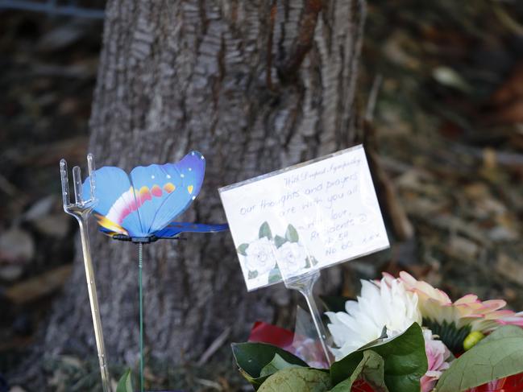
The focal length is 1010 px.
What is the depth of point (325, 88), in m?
0.81
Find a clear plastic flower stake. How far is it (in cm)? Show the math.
Pixel: (309, 296)
Edges: (275, 247), (331, 363)
Apparent size = √((331 - 275)² + (363 - 247)²) = 129 px
Actual size ≈ 8.9 cm
Depth = focal length · actual size / apparent size = 1010 · 8.9 / 129 = 69.7 cm
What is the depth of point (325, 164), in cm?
69.7
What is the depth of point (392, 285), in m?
0.66
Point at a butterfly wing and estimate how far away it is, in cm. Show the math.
Pixel: (167, 190)
Edges: (139, 220), (201, 154)
Apparent size = √((201 - 139)² + (220 - 154)²) = 91 px
Actual size ≈ 6.0 cm
Depth = focal length · actual size / apparent size = 1010 · 6.0 / 91 = 66.6 cm
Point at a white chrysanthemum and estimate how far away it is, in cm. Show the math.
Pixel: (373, 315)
Edges: (333, 338), (415, 294)
Apparent size = √((415 - 333)² + (338 - 294)²) = 93 px
Actual size ≈ 6.1 cm
Depth = focal length · actual size / apparent size = 1010 · 6.1 / 93 = 66.2 cm
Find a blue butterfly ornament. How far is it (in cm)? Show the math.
Pixel: (150, 200)
Edges: (95, 208), (198, 191)
Apparent size = √((198 - 95)² + (208 - 191)²) = 104 px
Actual size ≈ 6.9 cm
Depth = focal length · actual size / apparent size = 1010 · 6.9 / 104 = 67.0 cm
